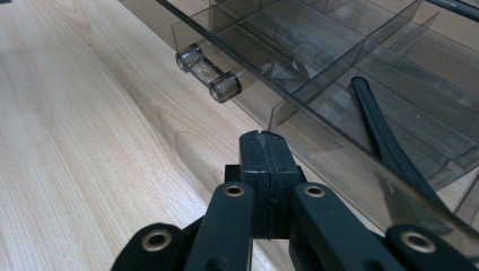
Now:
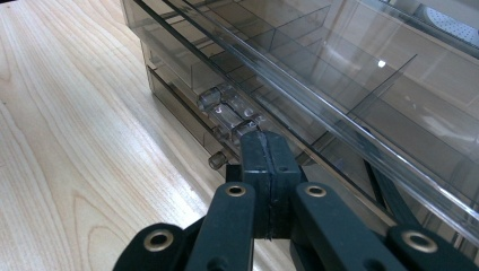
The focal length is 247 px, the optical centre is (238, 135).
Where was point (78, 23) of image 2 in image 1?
out of view
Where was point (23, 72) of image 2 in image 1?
[98, 23]
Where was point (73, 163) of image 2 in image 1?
[153, 87]
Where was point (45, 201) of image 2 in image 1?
[136, 113]
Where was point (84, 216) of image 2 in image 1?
[169, 124]
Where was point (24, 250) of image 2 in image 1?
[127, 145]
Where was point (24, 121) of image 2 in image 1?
[107, 57]
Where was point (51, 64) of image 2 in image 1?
[120, 17]
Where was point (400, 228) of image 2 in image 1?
on the gripper
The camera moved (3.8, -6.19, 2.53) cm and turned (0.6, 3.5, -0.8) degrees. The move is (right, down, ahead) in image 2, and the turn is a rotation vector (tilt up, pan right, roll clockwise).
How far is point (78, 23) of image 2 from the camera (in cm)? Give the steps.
In image 1: out of view, so can't triangulate
Estimated depth ~ 28.2 cm
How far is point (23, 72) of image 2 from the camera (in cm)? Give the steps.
In image 1: (98, 23)
Lens distortion: small
Corrected for the turn = (98, 23) rotated by (-0.6, -3.5, 0.8) degrees = (80, 20)
Parallax in x = 80 - 23 = 57 px
Pixels from centre = 80 - 238 = -158 px
Depth = (focal length * move right - pixels from centre * move ahead) / parallax = (247 * 3.8 - (-158) * 2.53) / 57 = (938.6 - (-399.74)) / 57 = 1338.34 / 57 = 23.5 cm
